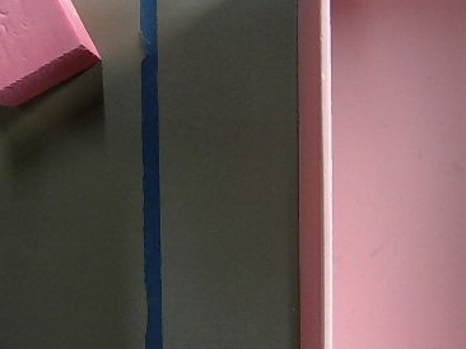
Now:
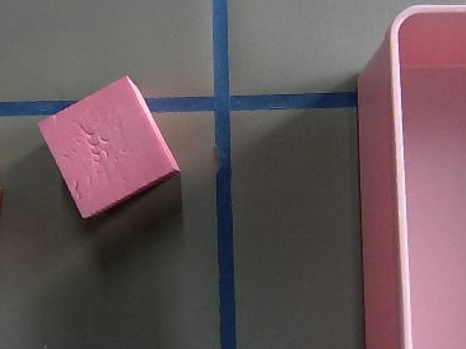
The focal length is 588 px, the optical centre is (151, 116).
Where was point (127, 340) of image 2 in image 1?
[44, 244]
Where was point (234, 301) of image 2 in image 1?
[160, 200]
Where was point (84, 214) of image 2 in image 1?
out of view
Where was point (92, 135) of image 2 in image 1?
out of view
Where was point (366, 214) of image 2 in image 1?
[301, 101]
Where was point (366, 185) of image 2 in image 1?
[301, 68]
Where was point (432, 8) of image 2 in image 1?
out of view
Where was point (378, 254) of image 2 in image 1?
[308, 137]
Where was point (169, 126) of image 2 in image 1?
[89, 11]
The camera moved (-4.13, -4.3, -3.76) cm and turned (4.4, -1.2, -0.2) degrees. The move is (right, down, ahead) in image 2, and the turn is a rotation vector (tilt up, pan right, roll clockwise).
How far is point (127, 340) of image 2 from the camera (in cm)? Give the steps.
In image 1: (44, 244)
Lens distortion: small
Without the rotation = (44, 244) rotated by (-4.4, 1.2, 0.2) degrees = (54, 291)
Shift in x = 54 - 127 = -73 px
Pixels from centre = 54 - 151 = -97 px
Depth = (focal length * move right - pixels from centre * move ahead) / shift = (588 * (-4.13) - (-97) * (-3.76)) / (-73) = (-2428.44 - 364.72) / (-73) = -2793.16 / (-73) = 38.3 cm
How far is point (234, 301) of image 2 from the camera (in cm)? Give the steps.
In image 1: (160, 200)
Lens distortion: small
Without the rotation = (160, 200) rotated by (-4.4, 1.2, 0.2) degrees = (172, 247)
Shift in x = 172 - 234 = -62 px
Pixels from centre = 172 - 151 = 21 px
Depth = (focal length * move right - pixels from centre * move ahead) / shift = (588 * (-4.13) - 21 * (-3.76)) / (-62) = (-2428.44 - (-78.96)) / (-62) = -2349.48 / (-62) = 37.9 cm
